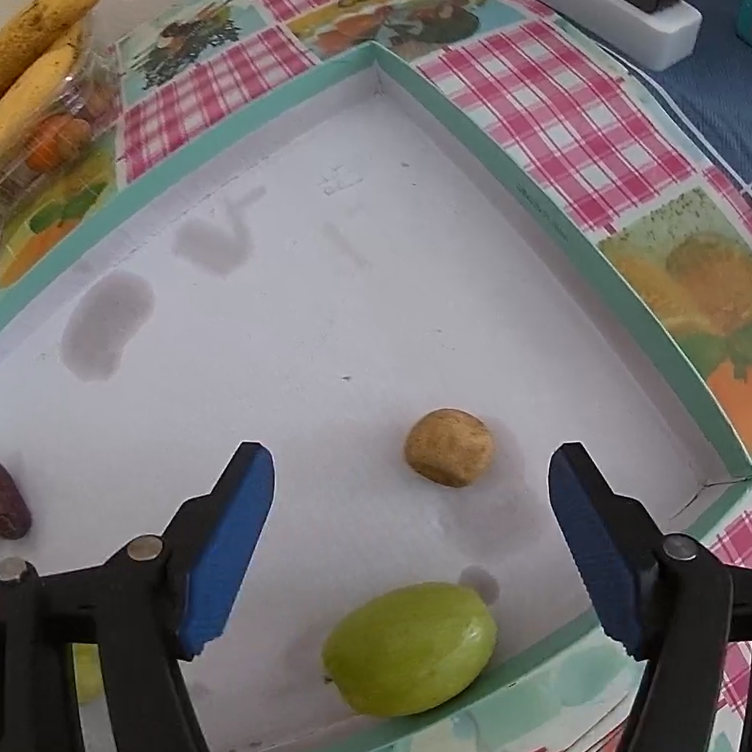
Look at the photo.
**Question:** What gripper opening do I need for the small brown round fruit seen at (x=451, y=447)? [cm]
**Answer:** around 2.7 centimeters

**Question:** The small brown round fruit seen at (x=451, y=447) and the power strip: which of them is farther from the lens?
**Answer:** the power strip

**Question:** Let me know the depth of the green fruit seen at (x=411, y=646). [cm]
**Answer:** around 10.8 centimeters

